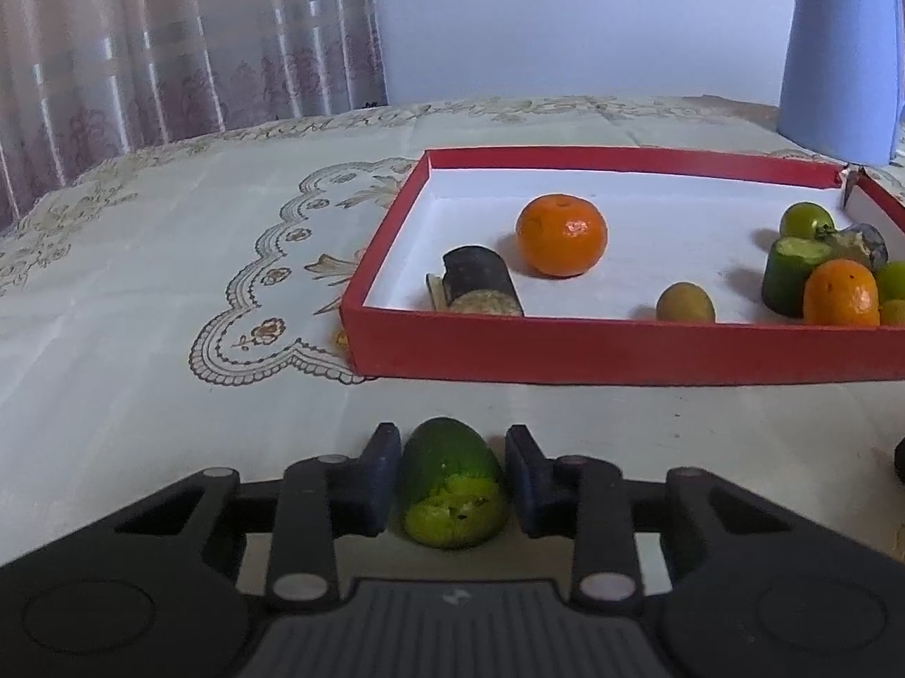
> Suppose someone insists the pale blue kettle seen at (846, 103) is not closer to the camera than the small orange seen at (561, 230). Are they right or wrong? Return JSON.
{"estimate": "right"}
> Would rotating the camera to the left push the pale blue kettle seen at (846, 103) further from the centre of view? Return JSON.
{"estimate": "yes"}
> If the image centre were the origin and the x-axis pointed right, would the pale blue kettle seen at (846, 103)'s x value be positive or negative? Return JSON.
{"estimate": "positive"}
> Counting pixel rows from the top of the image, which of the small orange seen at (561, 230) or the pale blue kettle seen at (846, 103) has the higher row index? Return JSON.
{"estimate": "the small orange"}
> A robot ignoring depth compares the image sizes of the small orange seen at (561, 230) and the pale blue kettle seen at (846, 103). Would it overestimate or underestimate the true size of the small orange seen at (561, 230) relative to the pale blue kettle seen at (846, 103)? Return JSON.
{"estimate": "overestimate"}
